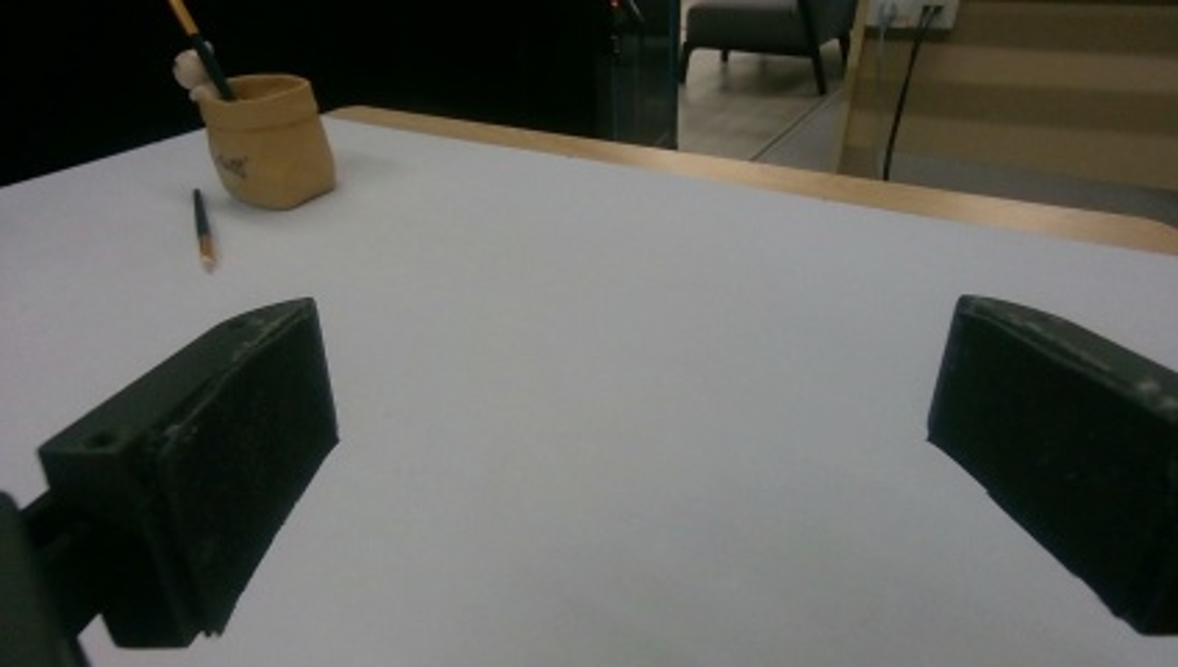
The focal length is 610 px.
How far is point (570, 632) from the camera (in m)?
0.170
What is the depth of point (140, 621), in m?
0.061
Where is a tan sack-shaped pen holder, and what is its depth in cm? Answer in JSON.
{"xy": [268, 137], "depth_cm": 40.4}
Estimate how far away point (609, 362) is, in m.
0.269
